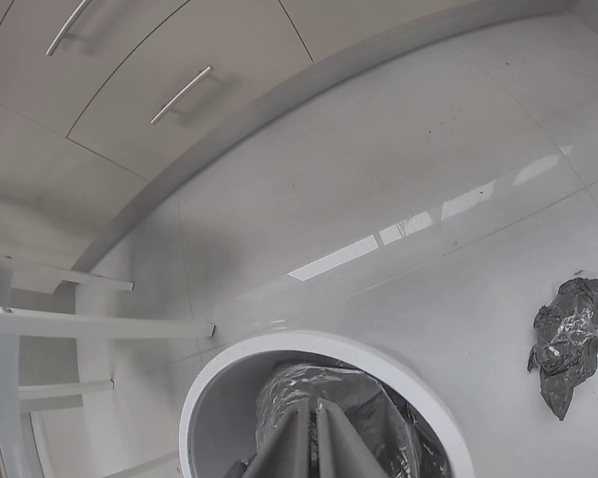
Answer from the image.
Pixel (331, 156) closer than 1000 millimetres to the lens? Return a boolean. true
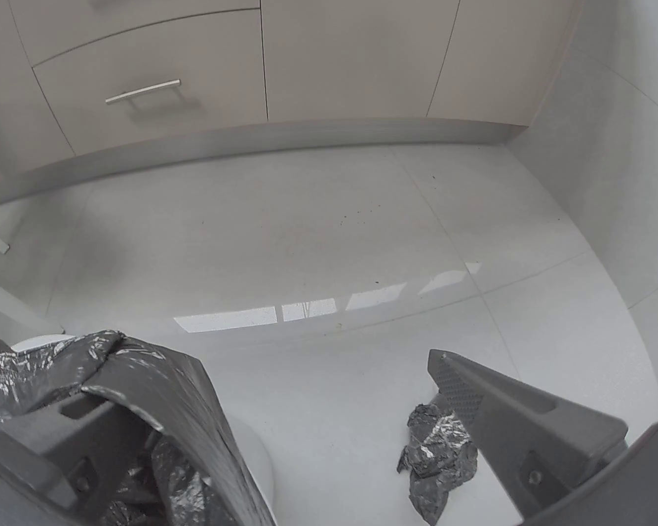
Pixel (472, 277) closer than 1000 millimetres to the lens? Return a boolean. true
